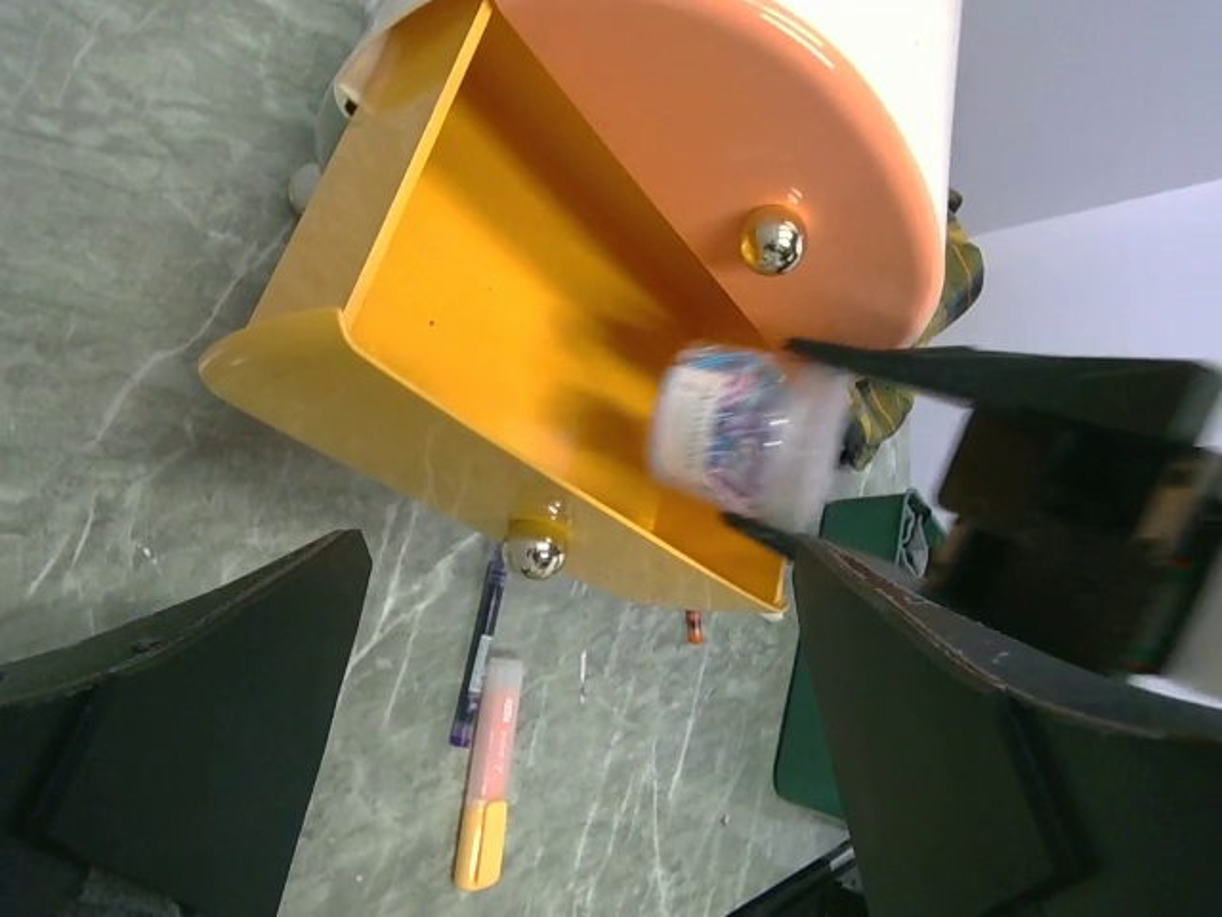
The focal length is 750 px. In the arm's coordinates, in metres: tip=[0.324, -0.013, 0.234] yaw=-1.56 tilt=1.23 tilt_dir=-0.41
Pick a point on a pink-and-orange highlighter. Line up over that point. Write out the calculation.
Pink-and-orange highlighter: at (485, 807)
Going straight down, the gripper lands at: (171, 560)
Offset right in the picture ≈ 0.160 m
Offset up in the picture ≈ -0.124 m
Picture right, in the arm's axes = (cos(yaw), sin(yaw)) = (cos(-1.56), sin(-1.56)) = (0.011, -1.000)
Picture up, in the arm's axes = (-sin(yaw), cos(yaw)) = (1.000, 0.011)
Move = offset right × picture right + offset up × picture up = 0.160 × (0.011, -1.000) + (-0.124) × (1.000, 0.011) = (-0.122, -0.161) m
New position = tip + move = (0.324, -0.013) + (-0.122, -0.161) = (0.202, -0.174) m
Distance to move = √((-0.122)² + (-0.161)²) = 0.202 m
Lined up to begin with (within 0.02 m)? 0.202 ≥ 0.02, so no
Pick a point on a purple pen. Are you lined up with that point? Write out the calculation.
Purple pen: at (464, 702)
Going straight down, the gripper lands at: (171, 560)
Offset right in the picture ≈ 0.149 m
Offset up in the picture ≈ -0.071 m
Picture right, in the arm's axes = (cos(yaw), sin(yaw)) = (cos(-1.56), sin(-1.56)) = (0.011, -1.000)
Picture up, in the arm's axes = (-sin(yaw), cos(yaw)) = (1.000, 0.011)
Move = offset right × picture right + offset up × picture up = 0.149 × (0.011, -1.000) + (-0.071) × (1.000, 0.011) = (-0.069, -0.150) m
New position = tip + move = (0.324, -0.013) + (-0.069, -0.150) = (0.255, -0.163) m
Distance to move = √((-0.069)² + (-0.150)²) = 0.165 m
Lined up (within 0.02 m)? 0.165 ≥ 0.02, so no
